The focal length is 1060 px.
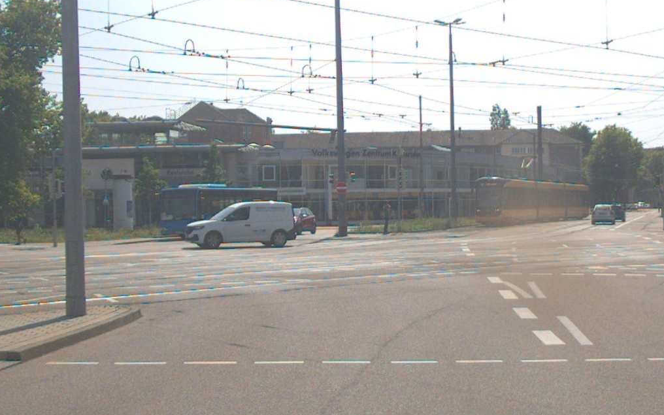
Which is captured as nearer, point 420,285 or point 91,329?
point 91,329

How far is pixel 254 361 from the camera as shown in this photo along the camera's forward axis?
432 inches

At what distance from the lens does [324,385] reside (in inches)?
373

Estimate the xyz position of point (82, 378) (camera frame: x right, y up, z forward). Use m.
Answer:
(-2.30, -1.50, 9.92)

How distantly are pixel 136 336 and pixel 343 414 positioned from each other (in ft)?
18.8

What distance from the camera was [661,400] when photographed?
850 cm

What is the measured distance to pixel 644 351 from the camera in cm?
1163

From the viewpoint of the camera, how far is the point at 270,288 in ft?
65.9

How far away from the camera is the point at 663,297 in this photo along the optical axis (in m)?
18.2

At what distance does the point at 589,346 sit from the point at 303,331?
3.67 metres

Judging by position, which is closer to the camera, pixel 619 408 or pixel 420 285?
pixel 619 408

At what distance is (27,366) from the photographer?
1053cm

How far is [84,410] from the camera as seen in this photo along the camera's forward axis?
8.22 metres

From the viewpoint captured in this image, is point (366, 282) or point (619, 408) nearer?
point (619, 408)

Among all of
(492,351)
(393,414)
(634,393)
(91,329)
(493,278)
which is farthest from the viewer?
(493,278)

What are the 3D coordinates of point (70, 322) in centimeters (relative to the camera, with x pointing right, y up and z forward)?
(-328, -138, 1359)

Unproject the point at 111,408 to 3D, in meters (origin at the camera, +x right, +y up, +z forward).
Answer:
(-1.71, -1.49, 8.34)

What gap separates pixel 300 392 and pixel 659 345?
5.08 metres

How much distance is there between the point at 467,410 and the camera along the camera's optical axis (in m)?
8.21

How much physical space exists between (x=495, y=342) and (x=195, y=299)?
272 inches

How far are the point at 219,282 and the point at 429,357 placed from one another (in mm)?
11310

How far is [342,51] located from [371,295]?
38.4 meters

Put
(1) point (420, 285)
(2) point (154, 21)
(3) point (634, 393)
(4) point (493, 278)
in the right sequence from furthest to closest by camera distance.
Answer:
(2) point (154, 21)
(4) point (493, 278)
(1) point (420, 285)
(3) point (634, 393)
